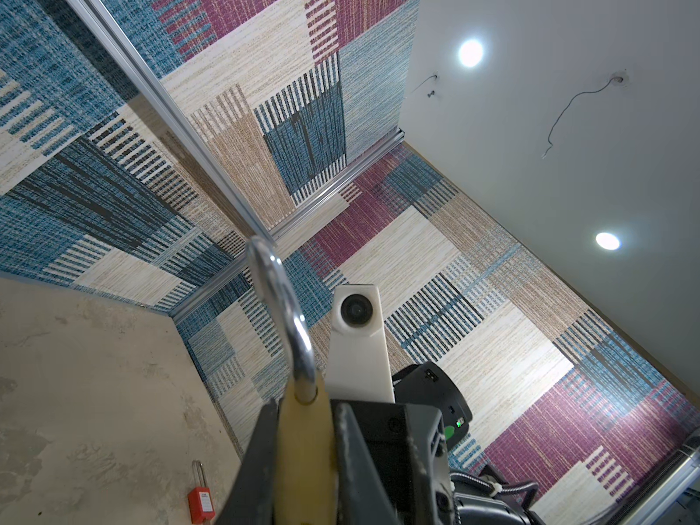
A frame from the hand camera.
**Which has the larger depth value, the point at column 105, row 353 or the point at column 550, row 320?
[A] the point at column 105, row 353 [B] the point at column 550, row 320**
B

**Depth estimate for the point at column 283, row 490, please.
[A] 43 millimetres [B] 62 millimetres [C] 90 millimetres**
B

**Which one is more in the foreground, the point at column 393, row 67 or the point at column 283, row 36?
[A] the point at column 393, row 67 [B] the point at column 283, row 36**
B

